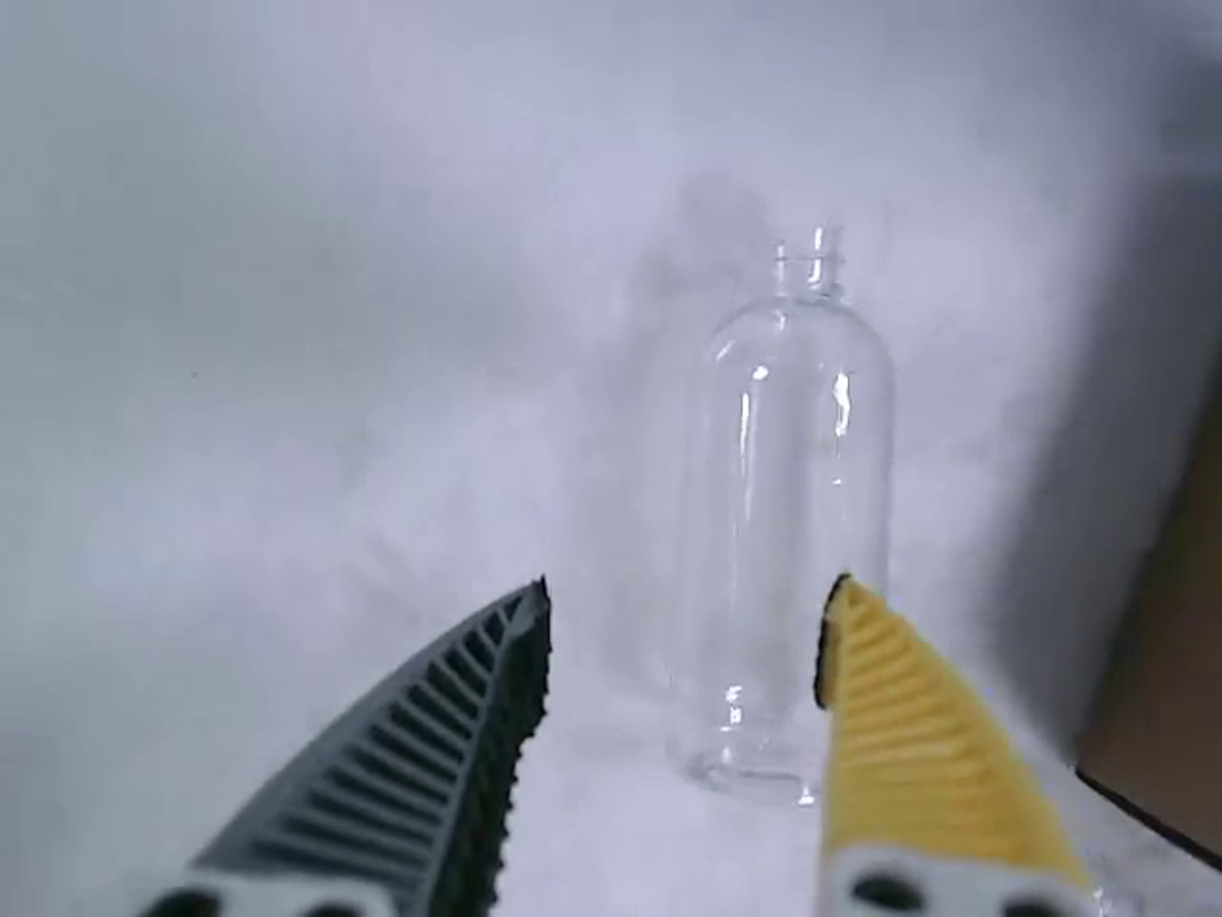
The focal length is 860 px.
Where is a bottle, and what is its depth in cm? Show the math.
Location: (787, 486)
Edge pixels: (764, 799), (803, 256)
Size in the image = √((803 - 764)² + (799 - 256)²) = 544 px
Actual size ≈ 12.5 cm
Distance from the camera = focal length × actual size / size in the image = 860 × 12.5 / 544 = 19.8 cm
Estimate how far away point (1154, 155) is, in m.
0.208
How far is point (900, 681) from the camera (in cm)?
10.5
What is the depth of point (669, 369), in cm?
19.5
